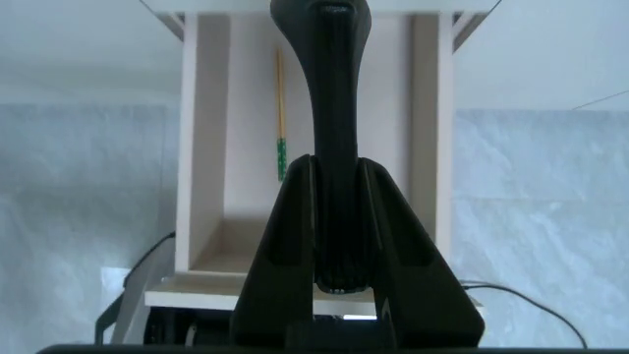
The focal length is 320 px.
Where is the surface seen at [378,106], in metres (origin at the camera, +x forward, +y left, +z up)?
(0.553, -0.115, 0.124)

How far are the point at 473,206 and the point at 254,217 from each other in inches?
26.64

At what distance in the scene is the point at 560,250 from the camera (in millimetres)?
923

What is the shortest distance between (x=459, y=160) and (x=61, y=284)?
1.335m

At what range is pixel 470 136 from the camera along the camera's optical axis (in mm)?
925

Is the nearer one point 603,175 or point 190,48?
point 190,48

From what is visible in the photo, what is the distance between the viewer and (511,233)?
36.55 inches

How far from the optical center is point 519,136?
0.921 m

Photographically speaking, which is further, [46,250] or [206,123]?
[46,250]

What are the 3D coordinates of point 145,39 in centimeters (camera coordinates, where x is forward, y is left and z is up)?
(41.3, 21.7, 18.1)

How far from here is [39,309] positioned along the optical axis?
106.9 centimetres

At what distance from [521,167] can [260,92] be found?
2.604 feet

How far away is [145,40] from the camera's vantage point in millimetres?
416

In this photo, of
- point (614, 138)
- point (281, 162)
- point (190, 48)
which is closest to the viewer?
point (190, 48)

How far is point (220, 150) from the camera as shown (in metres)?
0.537

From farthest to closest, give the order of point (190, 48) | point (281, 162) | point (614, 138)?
point (614, 138) → point (281, 162) → point (190, 48)

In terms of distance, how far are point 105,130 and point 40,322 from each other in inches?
27.21

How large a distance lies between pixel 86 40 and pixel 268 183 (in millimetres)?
334

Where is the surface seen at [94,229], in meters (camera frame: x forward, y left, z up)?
(1.041, 0.714, -0.169)

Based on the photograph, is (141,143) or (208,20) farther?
(141,143)

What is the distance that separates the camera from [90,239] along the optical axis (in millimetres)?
1044

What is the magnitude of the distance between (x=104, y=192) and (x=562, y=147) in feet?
4.630

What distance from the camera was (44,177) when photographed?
1036mm
